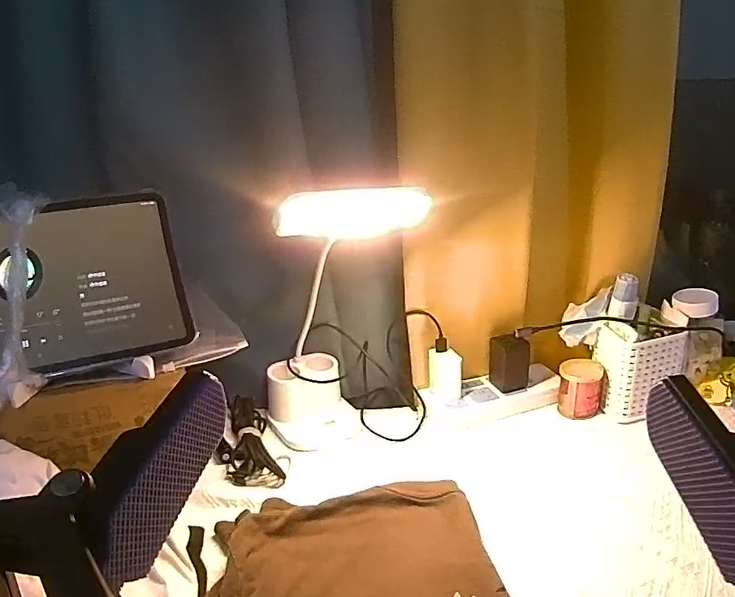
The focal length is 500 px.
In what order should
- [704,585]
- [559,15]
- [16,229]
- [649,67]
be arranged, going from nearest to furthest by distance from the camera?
[704,585] → [16,229] → [649,67] → [559,15]

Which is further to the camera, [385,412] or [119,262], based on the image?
[385,412]

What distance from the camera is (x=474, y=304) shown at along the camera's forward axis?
60.4cm

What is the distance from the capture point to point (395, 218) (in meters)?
0.47

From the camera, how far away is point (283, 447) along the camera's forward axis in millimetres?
568

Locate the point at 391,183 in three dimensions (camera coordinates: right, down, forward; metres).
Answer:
(0.026, -0.127, 0.546)

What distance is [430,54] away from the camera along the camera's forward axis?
0.47 metres

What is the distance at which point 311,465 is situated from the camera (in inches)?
21.10

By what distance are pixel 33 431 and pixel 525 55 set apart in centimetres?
62.2

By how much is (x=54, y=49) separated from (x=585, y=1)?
2.071ft

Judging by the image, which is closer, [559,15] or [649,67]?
[649,67]

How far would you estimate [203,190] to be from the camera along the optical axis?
51.3cm

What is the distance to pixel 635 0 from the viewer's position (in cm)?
42.5

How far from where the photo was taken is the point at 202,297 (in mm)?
512

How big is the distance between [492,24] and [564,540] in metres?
0.52

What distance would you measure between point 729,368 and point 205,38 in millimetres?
755

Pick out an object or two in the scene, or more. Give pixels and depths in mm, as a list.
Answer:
- glowing desk lamp (352, 212): 426 mm

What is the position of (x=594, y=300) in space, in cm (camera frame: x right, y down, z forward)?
(29.1, 0.8, 59.9)
